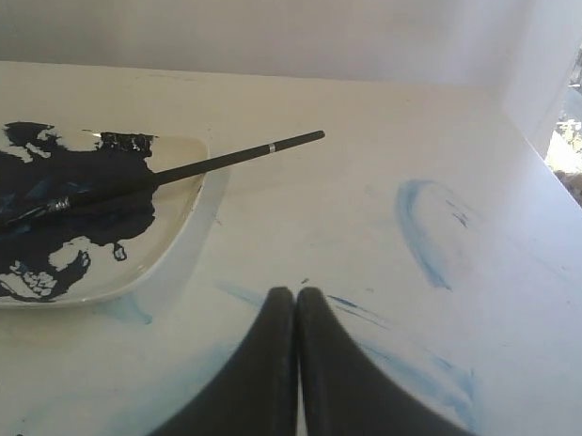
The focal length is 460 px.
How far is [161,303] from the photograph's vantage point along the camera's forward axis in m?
0.333

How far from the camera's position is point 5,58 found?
802mm

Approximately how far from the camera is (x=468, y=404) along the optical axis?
28.0 cm

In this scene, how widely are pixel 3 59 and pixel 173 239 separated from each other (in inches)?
26.05

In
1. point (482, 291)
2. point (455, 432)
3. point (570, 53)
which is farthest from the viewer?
point (570, 53)

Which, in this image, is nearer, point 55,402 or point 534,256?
point 55,402

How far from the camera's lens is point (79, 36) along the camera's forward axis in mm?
768

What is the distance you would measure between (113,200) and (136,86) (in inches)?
11.59

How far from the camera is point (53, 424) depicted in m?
0.261

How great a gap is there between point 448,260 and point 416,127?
0.252 meters

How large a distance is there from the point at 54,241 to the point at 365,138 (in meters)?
0.351

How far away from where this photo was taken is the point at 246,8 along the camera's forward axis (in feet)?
2.360

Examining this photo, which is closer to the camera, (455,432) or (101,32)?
(455,432)

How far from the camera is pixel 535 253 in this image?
1.292ft

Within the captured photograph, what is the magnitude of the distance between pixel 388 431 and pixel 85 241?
1.181ft

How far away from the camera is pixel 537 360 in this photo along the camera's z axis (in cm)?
30.7

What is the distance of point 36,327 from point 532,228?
0.405 metres

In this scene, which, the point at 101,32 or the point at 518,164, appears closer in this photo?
the point at 518,164

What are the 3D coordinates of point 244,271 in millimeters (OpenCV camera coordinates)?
(-36, 41, 362)

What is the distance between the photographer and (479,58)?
0.743 meters

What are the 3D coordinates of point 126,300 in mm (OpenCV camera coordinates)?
(-118, 59, 334)

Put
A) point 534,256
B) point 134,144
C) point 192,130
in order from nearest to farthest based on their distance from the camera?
1. point 534,256
2. point 134,144
3. point 192,130

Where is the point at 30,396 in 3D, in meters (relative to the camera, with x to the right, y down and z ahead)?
(-0.151, 0.103, 0.273)
